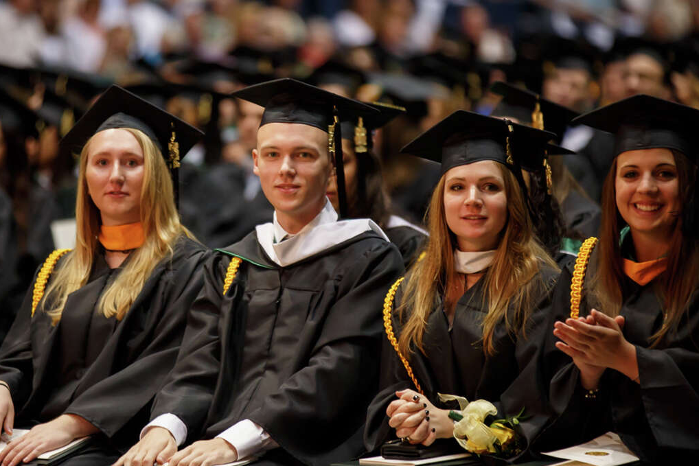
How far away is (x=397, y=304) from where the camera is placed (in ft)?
23.8

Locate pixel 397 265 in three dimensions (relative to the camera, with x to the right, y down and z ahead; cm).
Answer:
(19, 13, 763)

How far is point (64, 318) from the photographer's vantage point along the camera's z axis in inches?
317

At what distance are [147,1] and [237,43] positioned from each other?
77.3 inches

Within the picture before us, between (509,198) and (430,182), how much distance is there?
7.08m

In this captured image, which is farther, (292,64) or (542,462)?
(292,64)

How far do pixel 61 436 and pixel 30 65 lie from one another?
1347cm

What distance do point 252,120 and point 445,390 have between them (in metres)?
6.99

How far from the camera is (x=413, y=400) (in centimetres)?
656

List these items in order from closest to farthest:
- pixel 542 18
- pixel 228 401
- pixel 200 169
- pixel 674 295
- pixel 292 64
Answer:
pixel 674 295 → pixel 228 401 → pixel 200 169 → pixel 292 64 → pixel 542 18

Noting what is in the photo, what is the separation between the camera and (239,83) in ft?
53.5

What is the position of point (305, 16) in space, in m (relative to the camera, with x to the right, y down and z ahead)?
(-0.63, -3.08, 27.27)

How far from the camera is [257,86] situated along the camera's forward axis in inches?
307

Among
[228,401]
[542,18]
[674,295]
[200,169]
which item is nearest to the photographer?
[674,295]

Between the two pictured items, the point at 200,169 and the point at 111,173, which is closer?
the point at 111,173

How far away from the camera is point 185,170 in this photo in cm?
1490

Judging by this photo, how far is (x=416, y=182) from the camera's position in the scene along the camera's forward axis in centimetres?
1460

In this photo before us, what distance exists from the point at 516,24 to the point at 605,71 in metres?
10.7

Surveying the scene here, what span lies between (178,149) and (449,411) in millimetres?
2576

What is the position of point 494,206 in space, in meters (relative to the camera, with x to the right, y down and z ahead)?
(0.53, -0.10, 7.09)

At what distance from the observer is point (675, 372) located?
6013mm

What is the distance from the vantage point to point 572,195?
9.99 m

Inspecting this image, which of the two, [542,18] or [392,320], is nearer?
[392,320]
